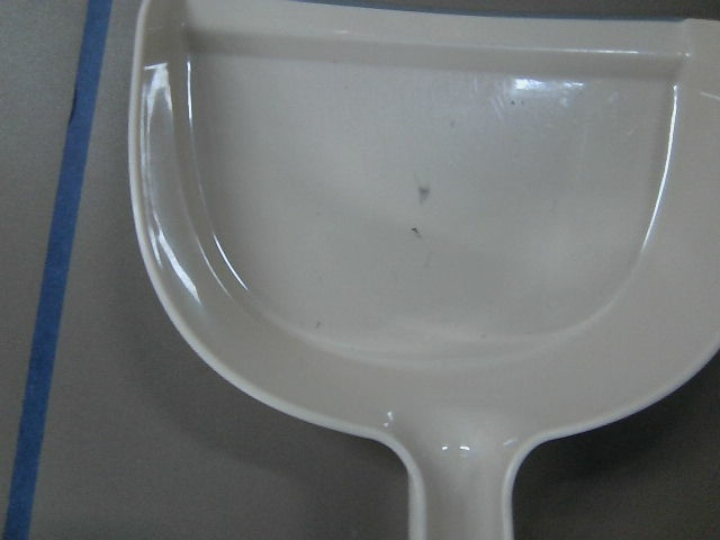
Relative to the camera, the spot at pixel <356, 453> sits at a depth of 21.6 centimeters.
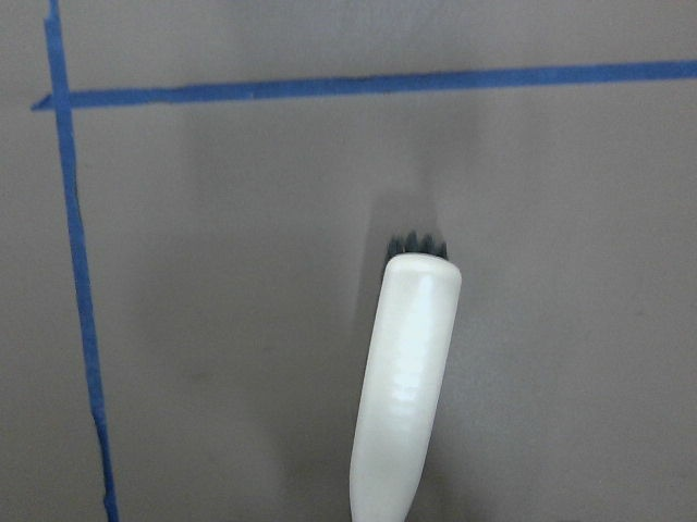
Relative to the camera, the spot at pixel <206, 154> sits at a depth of 29.9 centimeters.
